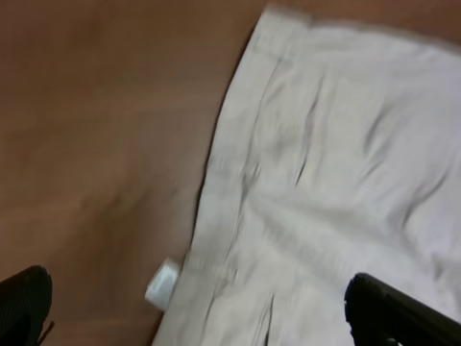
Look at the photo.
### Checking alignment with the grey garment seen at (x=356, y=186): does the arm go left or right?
Right, judging by the image.

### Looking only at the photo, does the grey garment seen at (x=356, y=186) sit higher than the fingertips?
Yes.

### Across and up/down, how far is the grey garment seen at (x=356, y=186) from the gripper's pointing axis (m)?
It's 0.17 meters right and 0.09 meters down.

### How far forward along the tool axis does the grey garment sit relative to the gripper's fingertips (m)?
About 0.23 meters.

